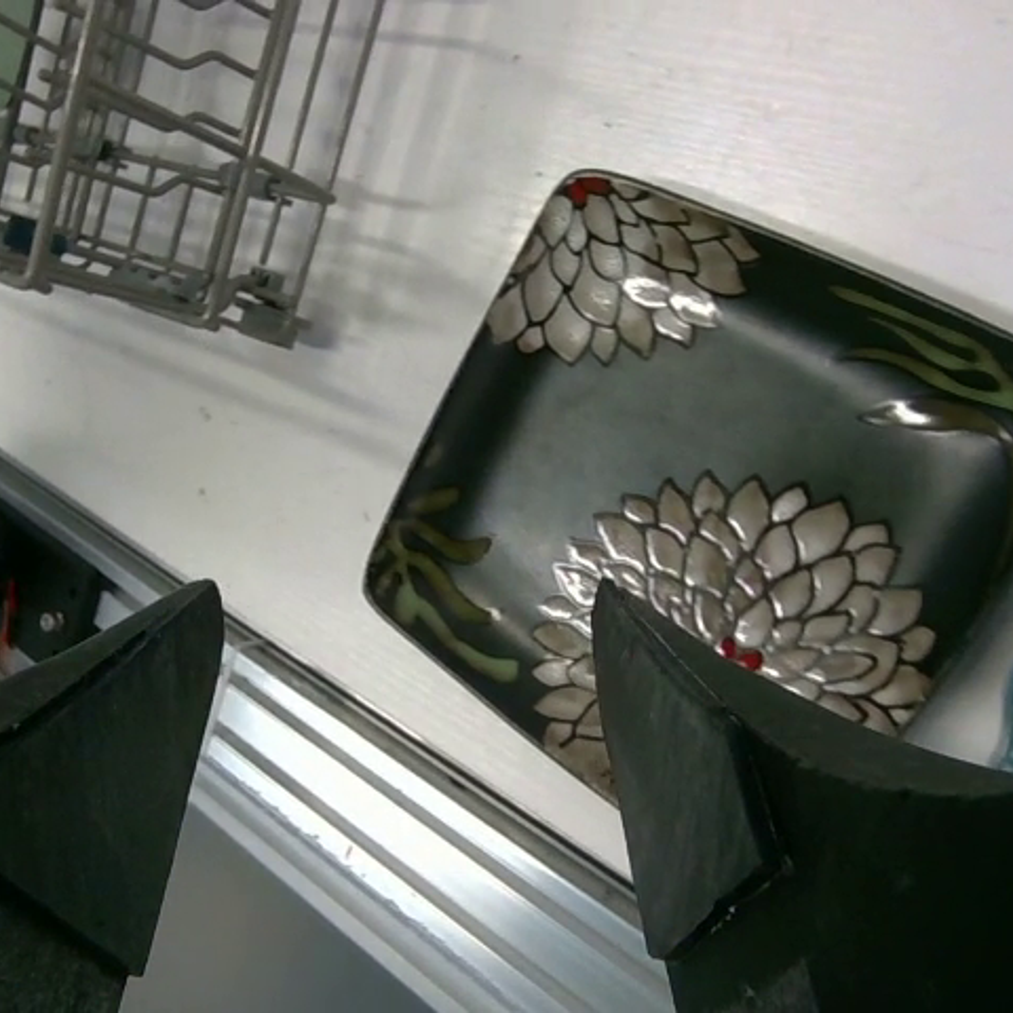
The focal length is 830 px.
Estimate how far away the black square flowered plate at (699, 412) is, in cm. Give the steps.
True span ≈ 19.3 cm
Edge pixels: (452, 382), (959, 642)
Span in pixels = √((959 − 452)² + (642 − 382)²) = 570 px
Depth = focal length × true span / span in pixels = 830 × 19.3 / 570 = 28.1 cm
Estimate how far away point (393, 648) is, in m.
0.370
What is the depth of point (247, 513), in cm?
41.5
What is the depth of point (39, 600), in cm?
48.4
